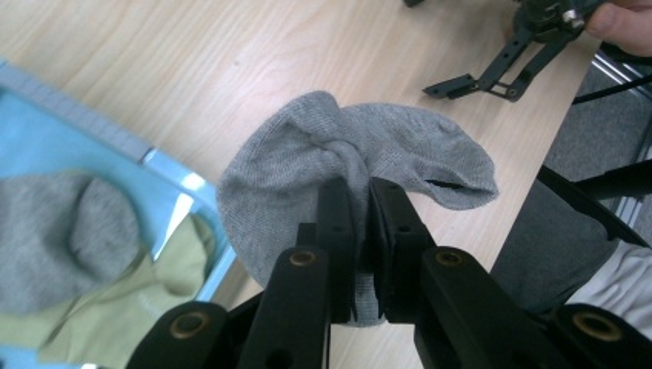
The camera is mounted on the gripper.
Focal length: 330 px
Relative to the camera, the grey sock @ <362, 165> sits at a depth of 120 millimeters.
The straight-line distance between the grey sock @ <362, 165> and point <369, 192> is 14 millimeters.
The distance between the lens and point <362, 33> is 288 millimeters.
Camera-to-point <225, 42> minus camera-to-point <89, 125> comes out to 98 millimeters.
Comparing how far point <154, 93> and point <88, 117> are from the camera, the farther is point <154, 93>.
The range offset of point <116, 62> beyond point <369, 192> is 138 millimeters.
